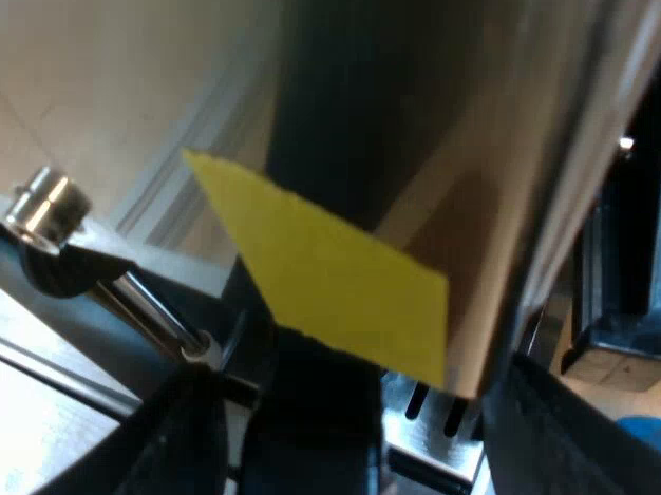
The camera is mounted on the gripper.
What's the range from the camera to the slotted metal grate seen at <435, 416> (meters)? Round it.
The camera is 0.25 meters from the slotted metal grate seen at <435, 416>.
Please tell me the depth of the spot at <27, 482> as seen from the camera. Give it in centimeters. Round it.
26 centimeters or so.
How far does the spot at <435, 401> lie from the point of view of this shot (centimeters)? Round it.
The spot at <435, 401> sits about 25 centimeters away.
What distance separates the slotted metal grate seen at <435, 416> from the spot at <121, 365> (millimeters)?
My estimate is 120 millimeters.
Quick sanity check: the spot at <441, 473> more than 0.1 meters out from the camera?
yes
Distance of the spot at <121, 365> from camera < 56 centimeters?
yes
